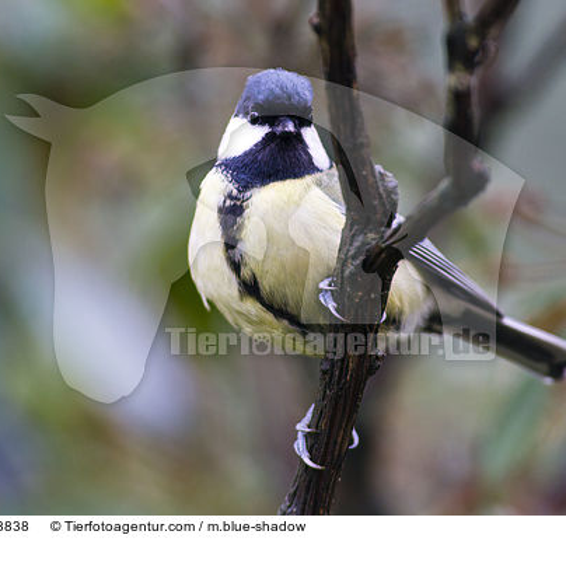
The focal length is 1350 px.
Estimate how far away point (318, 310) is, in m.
0.383
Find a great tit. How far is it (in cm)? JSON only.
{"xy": [303, 234], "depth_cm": 38.5}
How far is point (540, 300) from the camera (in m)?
0.537
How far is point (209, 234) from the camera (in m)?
0.377
